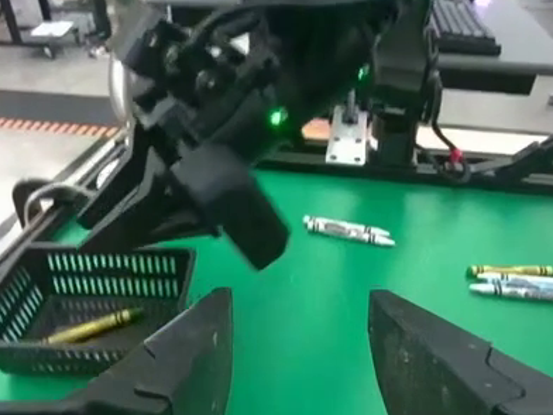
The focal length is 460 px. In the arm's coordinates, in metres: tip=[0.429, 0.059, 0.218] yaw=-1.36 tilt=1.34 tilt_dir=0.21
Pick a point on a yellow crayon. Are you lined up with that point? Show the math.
Yellow crayon: at (89, 328)
Where the gripper would land if it went straight down: below the image
Error right in the image ≈ -0.157 m
Error up in the image ≈ 0.192 m
Image right, in the arm's axes = (cos(yaw), sin(yaw)) = (cos(-1.36), sin(-1.36)) = (0.209, -0.978)
Image up, in the arm's axes = (-sin(yaw), cos(yaw)) = (0.978, 0.209)
Move = error right × image right + error up × image up = -0.157 × (0.209, -0.978) + 0.192 × (0.978, 0.209) = (0.155, 0.194) m
New position = tip + move = (0.429, 0.059) + (0.155, 0.194) = (0.584, 0.253) m
Length of the move = √(0.155² + 0.194²) = 0.248 m
Lined up (within 0.02 m)? 0.248 ≥ 0.02, so no
